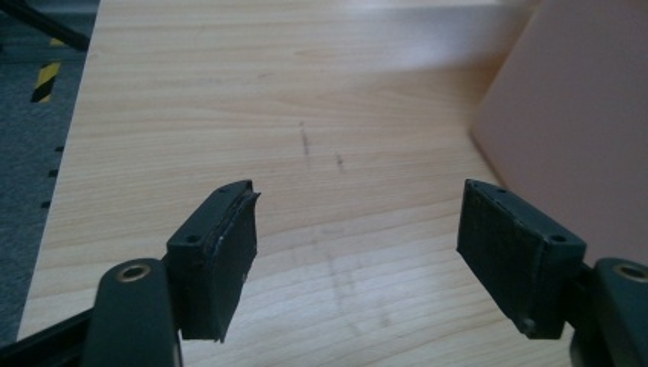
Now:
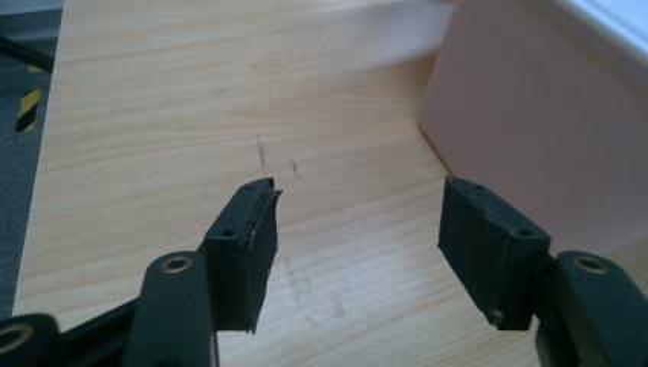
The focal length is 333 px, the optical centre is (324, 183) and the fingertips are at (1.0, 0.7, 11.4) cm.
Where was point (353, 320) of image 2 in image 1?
[400, 332]
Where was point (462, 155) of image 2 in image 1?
[519, 167]
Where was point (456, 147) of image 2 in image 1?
[513, 159]
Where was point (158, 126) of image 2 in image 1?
[197, 103]
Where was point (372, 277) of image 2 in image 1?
[420, 288]
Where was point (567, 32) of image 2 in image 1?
out of view
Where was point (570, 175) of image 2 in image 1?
out of view
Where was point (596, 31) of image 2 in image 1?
out of view
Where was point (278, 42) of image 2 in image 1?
[326, 32]
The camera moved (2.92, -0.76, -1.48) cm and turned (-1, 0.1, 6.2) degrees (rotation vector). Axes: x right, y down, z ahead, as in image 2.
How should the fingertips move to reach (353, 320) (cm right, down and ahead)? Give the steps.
Same point in image 1: (400, 332)
Lens distortion: small
Without the rotation = (400, 332) rotated by (1, -0.1, -6.2) degrees = (414, 316)
Disparity in x = 414 - 353 = 61 px
Pixels from centre = 414 - 324 = 90 px
Depth = (focal length · move right - pixels from centre · move ahead) / disparity = (333 · 2.92 - 90 · (-1.48)) / 61 = (972.36 - (-133.2)) / 61 = 1105.56 / 61 = 18.1 cm
Right of the camera = (x - centre x) · depth / focal length = (353 - 324) · 18.1 / 333 = 1.6 cm
Down from the camera = (y - centre y) · depth / focal length = (320 - 183) · 18.1 / 333 = 7.4 cm
From the fingertips = (right, down, depth) - fingertips = (1.6, 7.4, 18.1) - (1.0, 0.7, 11.4) = (0.6, 6.7, 6.7) cm
Would closing now pinch that exact spot? no
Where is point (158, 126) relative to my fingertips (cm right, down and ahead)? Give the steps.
Same point in image 1: (197, 103)
Lens distortion: small
Without the rotation = (197, 103) rotated by (1, -0.1, -6.2) degrees = (188, 111)
Disparity in x = 188 - 158 = 30 px
Pixels from centre = 188 - 324 = -136 px
Depth = (focal length · move right - pixels from centre · move ahead) / disparity = (333 · 2.92 - (-136) · (-1.48)) / 30 = (972.36 - 201.28) / 30 = 771.08 / 30 = 25.7 cm
Right of the camera = (x - centre x) · depth / focal length = (158 - 324) · 25.7 / 333 = -12.8 cm
Down from the camera = (y - centre y) · depth / focal length = (126 - 183) · 25.7 / 333 = -4.4 cm
From the fingertips = (right, down, depth) - fingertips = (-12.8, -4.4, 25.7) - (1.0, 0.7, 11.4) = (-13.8, -5.1, 14.3) cm
Would closing now pinch that exact spot? no
